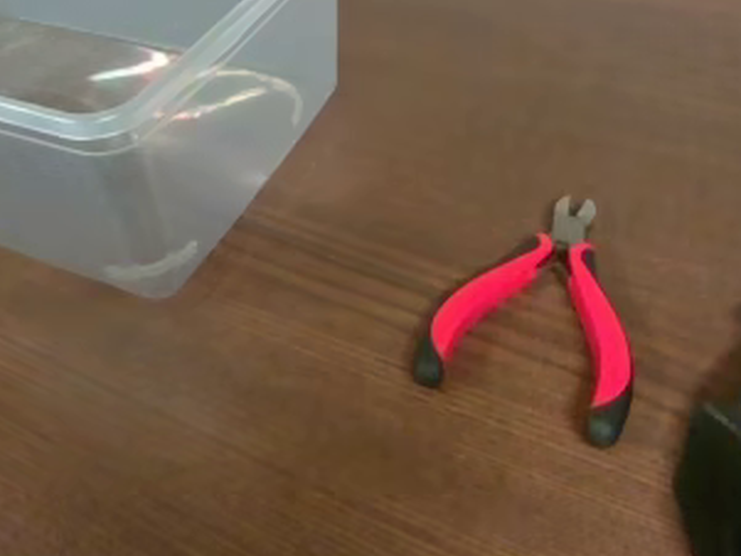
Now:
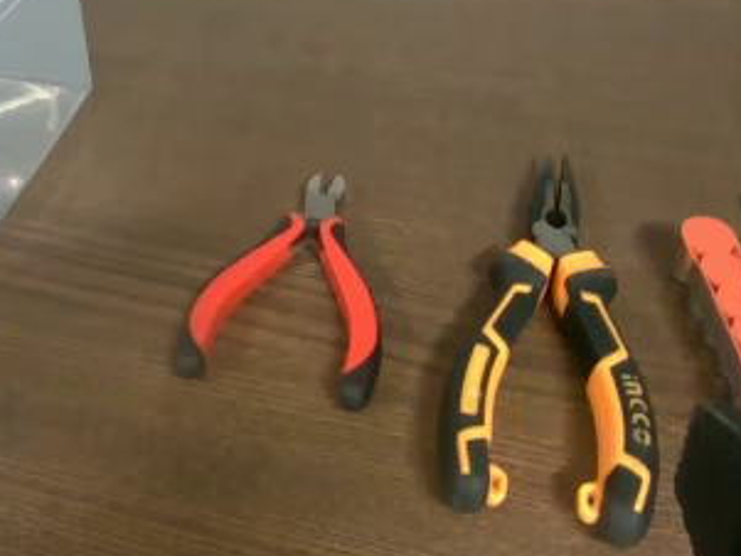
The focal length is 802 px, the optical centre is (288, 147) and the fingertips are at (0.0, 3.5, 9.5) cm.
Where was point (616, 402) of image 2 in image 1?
out of view
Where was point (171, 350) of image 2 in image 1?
[408, 355]
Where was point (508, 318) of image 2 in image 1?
out of view
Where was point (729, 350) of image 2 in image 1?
out of view
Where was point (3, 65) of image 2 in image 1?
[266, 59]
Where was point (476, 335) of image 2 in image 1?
out of view
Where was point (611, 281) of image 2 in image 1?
out of view
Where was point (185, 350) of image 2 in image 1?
[425, 358]
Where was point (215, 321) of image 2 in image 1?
[456, 333]
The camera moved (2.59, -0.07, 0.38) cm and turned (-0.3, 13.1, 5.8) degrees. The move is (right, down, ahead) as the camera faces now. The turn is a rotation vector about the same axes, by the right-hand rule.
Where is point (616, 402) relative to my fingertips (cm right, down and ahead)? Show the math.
Same point in image 1: out of view, so can't triangulate
Estimated depth ≈ 24.2 cm
Right of the camera = (x − centre x) × depth ÷ focal length = (616 − 288) × 24.2 ÷ 802 = 9.9 cm
Down from the camera = (y − centre y) × depth ÷ focal length = (402 − 147) × 24.2 ÷ 802 = 7.7 cm
Offset = (right, down, depth) − fingertips = (9.9, 7.7, 24.2) − (0.0, 3.5, 9.5) = (9.9, 4.2, 14.7) cm
Between the fingers? no
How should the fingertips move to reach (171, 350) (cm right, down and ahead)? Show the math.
Same point in image 1: (408, 355)
Lens distortion: small
Corrected for the turn = (408, 355) rotated by (0.3, -13.1, -5.8) degrees = (244, 345)
Parallax in x = 244 − 171 = 73 px
Pixels from centre = 244 − 288 = -44 px
Depth = (focal length × move right − pixels from centre × move ahead) ÷ parallax = (802 × 2.59 − (-44) × 0.38) ÷ 73 = (2077.18 − (-16.72)) ÷ 73 = 2093.9 ÷ 73 = 28.7 cm
Right of the camera = (x − centre x) × depth ÷ focal length = (171 − 288) × 28.7 ÷ 802 = -4.2 cm
Down from the camera = (y − centre y) × depth ÷ focal length = (350 − 147) × 28.7 ÷ 802 = 7.3 cm
Offset = (right, down, depth) − fingertips = (-4.2, 7.3, 28.7) − (0.0, 3.5, 9.5) = (-4.2, 3.8, 19.2) cm
Between the fingers? no
